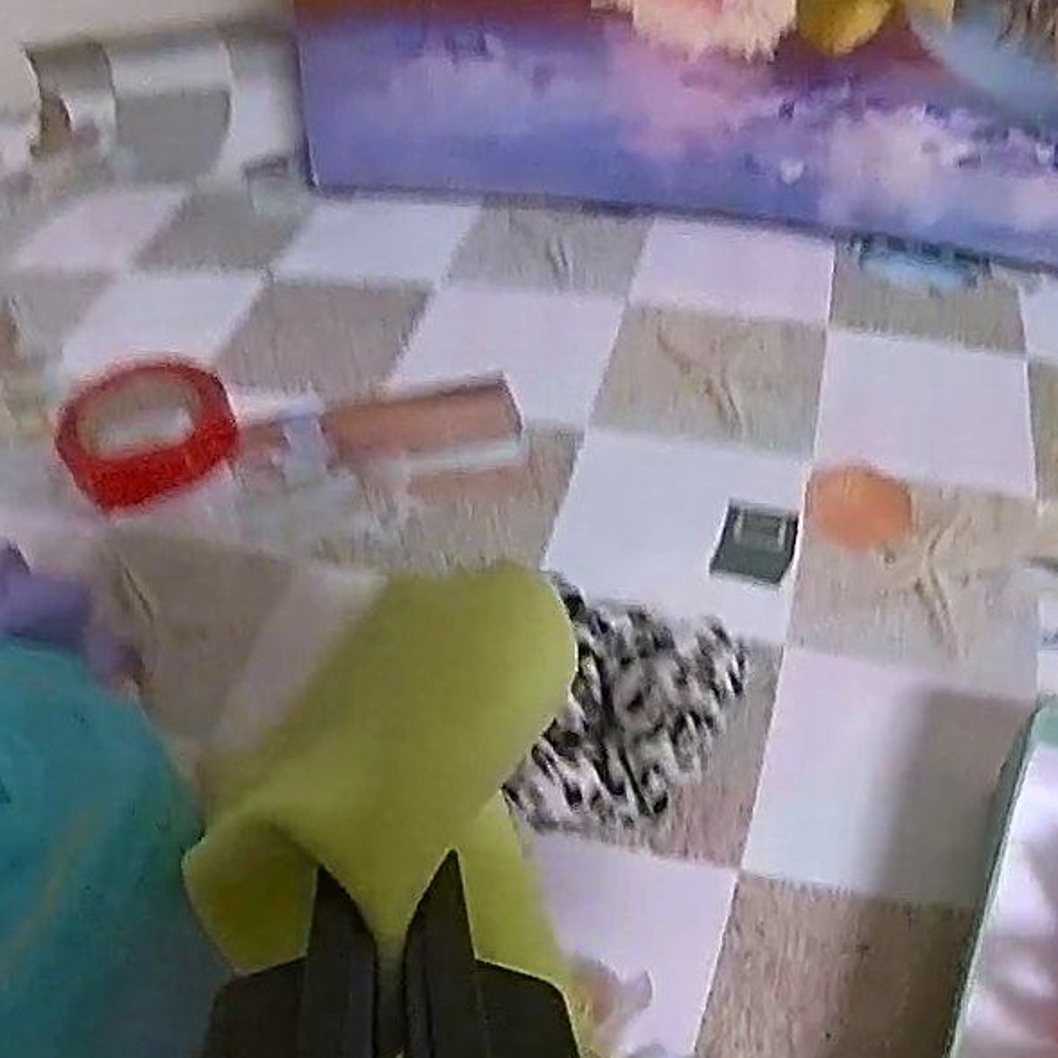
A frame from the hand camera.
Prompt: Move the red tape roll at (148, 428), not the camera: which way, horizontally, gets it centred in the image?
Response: right

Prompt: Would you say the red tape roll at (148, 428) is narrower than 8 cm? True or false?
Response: true

